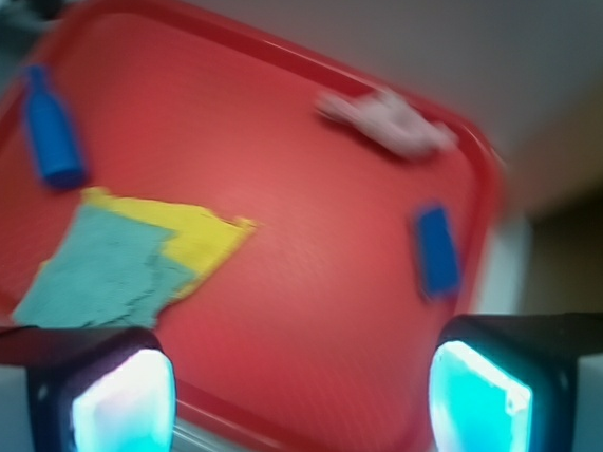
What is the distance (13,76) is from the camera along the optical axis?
311mm

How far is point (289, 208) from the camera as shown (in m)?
0.30

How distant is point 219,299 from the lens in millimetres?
273

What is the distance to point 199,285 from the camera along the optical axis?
0.892 ft

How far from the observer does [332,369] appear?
0.887 ft

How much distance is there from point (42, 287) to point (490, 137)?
0.41 meters

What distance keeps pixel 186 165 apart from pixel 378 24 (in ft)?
0.67

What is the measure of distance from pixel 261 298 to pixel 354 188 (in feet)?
0.41

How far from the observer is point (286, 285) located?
0.925ft

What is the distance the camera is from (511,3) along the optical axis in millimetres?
246

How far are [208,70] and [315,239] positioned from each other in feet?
0.62

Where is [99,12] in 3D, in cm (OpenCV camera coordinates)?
(-20.1, -21.4, 32.1)

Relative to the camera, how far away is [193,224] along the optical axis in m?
0.28

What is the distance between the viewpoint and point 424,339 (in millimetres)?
284

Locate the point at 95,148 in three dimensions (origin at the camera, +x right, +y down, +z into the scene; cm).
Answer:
(-17.9, -6.8, 29.2)

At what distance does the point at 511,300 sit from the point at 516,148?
139 millimetres

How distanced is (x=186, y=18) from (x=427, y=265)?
12.48 inches

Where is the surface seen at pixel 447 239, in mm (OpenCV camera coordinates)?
(121, 11, 289)
